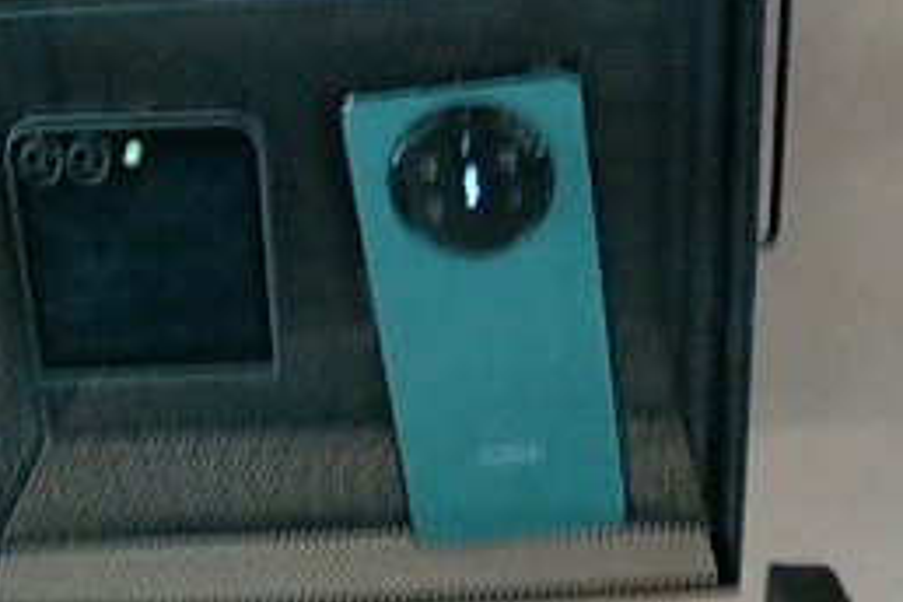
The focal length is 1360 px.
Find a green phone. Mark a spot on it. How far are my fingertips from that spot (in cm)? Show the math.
Where the fingertips would meet: pixel (384, 600), depth ~ 16.4 cm
Green phone: pixel (491, 306), depth ~ 39.3 cm
Ahead = object depth - fingertip depth = 39.3 - 16.4 = 22.9 cm
Right of the fingertips ~ 1.6 cm
Down from the fingertips ~ -0.2 cm
Straight-line distance = sqrt(ahead**2 + right**2 + down**2) = sqrt(22.9**2 + 1.6**2 + (-0.2)**2) = 23.0 cm
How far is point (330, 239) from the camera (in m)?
0.407
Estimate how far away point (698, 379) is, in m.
0.456
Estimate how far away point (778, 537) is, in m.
0.599
